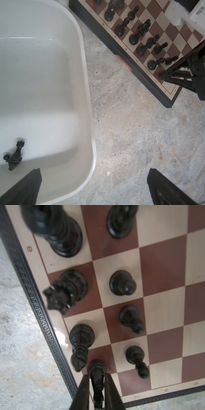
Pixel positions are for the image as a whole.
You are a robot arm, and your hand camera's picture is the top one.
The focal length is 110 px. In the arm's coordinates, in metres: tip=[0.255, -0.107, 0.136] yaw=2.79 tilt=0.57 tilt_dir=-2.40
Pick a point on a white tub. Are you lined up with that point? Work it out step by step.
White tub: at (87, 89)
Spot straight below the gripper: (74, 140)
Gap right in the picture ≈ 0.009 m
Gap up in the picture ≈ 0.079 m
Picture right, in the arm's axes = (cos(yaw), sin(yaw)) = (cos(2.79), sin(2.79)) = (-0.939, 0.344)
Picture up, in the arm's axes = (-sin(yaw), cos(yaw)) = (-0.344, -0.939)
Move = gap right × picture right + gap up × picture up = 0.009 × (-0.939, 0.344) + 0.079 × (-0.344, -0.939) = (-0.036, -0.071) m
New position = tip + move = (0.255, -0.107) + (-0.036, -0.071) = (0.219, -0.178) m
Distance to move = √((-0.036)² + (-0.071)²) = 0.080 m
Lined up (within 0.02 m)? 0.080 ≥ 0.02, so no
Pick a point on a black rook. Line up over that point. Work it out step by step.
Black rook: at (18, 150)
Spot straight below the gripper: (74, 140)
Gap right in the picture ≈ -0.088 m
Gap up in the picture ≈ -0.007 m
Picture right, in the arm's axes = (cos(yaw), sin(yaw)) = (cos(2.79), sin(2.79)) = (-0.939, 0.344)
Picture up, in the arm's axes = (-sin(yaw), cos(yaw)) = (-0.344, -0.939)
Move = gap right × picture right + gap up × picture up = -0.088 × (-0.939, 0.344) + (-0.007) × (-0.344, -0.939) = (0.085, -0.024) m
New position = tip + move = (0.255, -0.107) + (0.085, -0.024) = (0.340, -0.131) m
Distance to move = √(0.085² + (-0.024)²) = 0.088 m
Lined up already (within 0.02 m)? 0.088 ≥ 0.02, so no
